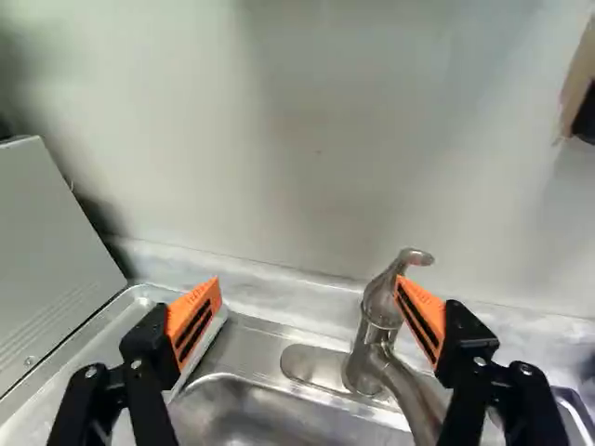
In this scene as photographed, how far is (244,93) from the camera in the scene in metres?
0.26

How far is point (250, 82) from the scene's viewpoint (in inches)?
9.85

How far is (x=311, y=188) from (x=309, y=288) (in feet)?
0.57

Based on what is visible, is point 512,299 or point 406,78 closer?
point 406,78

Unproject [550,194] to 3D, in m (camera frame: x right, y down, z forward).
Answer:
(0.265, -0.041, 0.233)

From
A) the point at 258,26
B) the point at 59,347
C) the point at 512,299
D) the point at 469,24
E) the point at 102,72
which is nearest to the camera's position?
the point at 469,24

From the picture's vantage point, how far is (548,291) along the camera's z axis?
0.30 metres

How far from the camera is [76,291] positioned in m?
0.36

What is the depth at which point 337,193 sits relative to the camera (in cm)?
29.8

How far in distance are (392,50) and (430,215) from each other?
0.18m

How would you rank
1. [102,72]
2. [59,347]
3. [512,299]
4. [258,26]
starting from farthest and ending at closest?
[59,347], [512,299], [102,72], [258,26]

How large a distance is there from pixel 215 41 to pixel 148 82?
11.3 cm

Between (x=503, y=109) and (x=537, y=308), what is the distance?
0.963 ft

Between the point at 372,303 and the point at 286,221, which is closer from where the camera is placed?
the point at 372,303

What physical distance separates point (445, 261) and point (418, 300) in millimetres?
211

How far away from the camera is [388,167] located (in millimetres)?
263

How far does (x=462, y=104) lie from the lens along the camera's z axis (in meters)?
0.21

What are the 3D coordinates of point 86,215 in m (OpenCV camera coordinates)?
(-0.470, -0.037, 0.468)

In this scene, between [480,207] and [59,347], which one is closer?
[480,207]

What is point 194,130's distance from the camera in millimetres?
299

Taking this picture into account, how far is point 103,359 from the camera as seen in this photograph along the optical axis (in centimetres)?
36.1

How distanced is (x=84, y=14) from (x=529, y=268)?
0.65 m

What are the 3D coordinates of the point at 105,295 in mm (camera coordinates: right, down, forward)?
(-376, 118, 411)
